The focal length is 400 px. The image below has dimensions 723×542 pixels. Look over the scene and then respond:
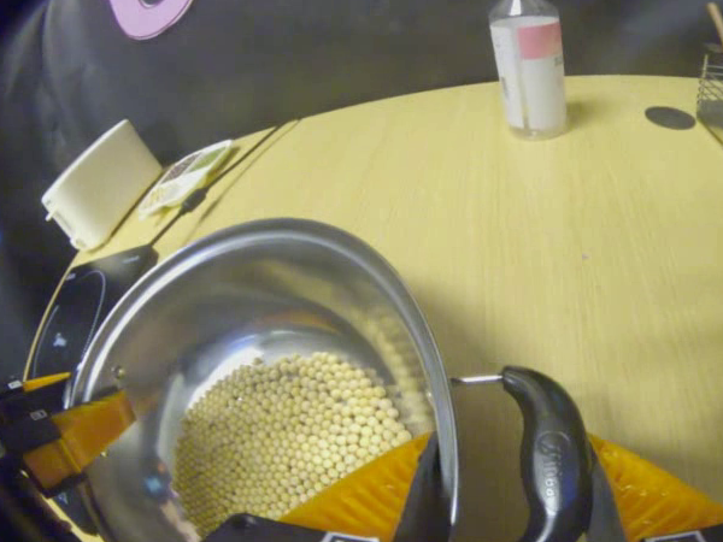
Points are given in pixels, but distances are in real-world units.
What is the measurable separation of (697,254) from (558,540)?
21.9cm

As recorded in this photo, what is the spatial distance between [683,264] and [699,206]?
0.07 m

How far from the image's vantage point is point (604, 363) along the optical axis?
16.8cm

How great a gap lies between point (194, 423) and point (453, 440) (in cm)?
22.1

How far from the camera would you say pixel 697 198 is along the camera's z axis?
20.4cm

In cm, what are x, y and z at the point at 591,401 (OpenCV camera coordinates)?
(11.1, 7.7, 15.9)

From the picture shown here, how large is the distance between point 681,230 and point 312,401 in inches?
10.80

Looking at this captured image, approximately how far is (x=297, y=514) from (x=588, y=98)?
479mm

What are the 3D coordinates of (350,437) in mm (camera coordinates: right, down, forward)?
(-12, 99, 192)

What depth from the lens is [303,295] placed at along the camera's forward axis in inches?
8.85

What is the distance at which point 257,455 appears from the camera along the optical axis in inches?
8.32

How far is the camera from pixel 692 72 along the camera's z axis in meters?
0.31

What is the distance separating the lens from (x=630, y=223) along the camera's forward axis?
0.714ft

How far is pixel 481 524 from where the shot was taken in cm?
14.4

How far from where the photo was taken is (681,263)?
0.18 metres

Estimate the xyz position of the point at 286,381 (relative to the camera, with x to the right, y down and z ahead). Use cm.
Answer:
(-5.2, 7.6, 23.5)

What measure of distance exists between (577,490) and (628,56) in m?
0.53

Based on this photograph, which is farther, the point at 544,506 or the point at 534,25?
the point at 534,25

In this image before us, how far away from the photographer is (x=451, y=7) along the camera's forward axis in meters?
0.37

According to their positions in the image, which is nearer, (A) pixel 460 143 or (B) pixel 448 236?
(B) pixel 448 236

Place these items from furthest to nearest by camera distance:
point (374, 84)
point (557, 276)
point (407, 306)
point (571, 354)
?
point (374, 84) → point (557, 276) → point (571, 354) → point (407, 306)

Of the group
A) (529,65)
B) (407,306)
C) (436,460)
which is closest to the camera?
(436,460)

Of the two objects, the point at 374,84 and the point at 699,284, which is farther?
the point at 374,84
